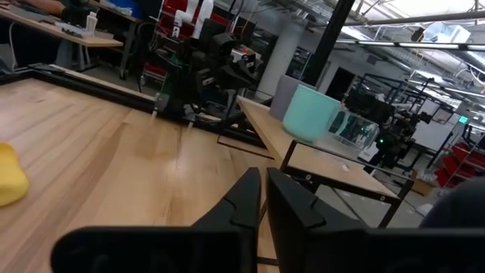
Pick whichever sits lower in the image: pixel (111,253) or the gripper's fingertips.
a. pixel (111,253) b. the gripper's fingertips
a.
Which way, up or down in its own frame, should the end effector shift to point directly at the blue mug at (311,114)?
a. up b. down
b.
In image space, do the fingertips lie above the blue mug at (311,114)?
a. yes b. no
b.
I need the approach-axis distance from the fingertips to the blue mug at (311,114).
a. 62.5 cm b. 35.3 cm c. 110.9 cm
b.
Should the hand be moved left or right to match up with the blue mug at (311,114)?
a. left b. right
b.
